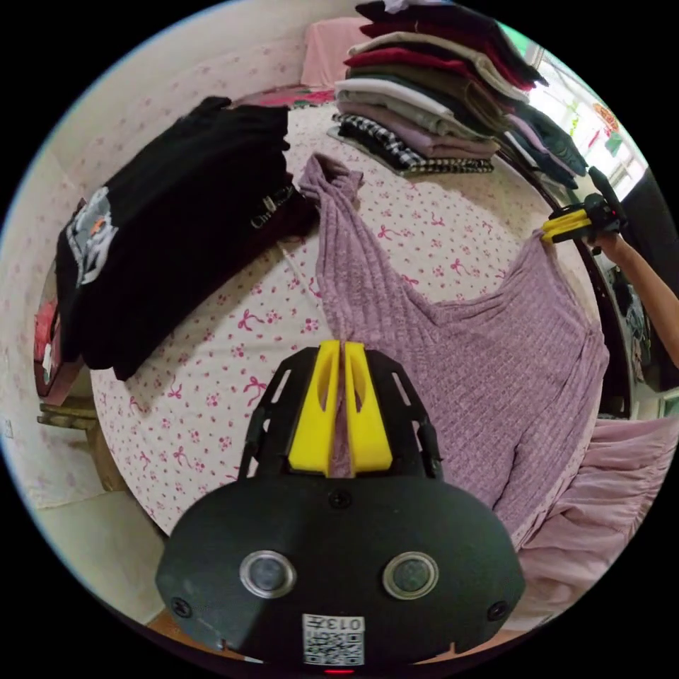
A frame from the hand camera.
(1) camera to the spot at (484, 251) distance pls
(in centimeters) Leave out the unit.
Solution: 27.3
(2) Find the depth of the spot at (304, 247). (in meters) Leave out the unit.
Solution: 0.259
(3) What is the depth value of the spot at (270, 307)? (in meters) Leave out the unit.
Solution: 0.241
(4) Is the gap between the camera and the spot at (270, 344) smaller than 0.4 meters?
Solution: Yes.
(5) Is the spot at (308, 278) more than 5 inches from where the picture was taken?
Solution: Yes.
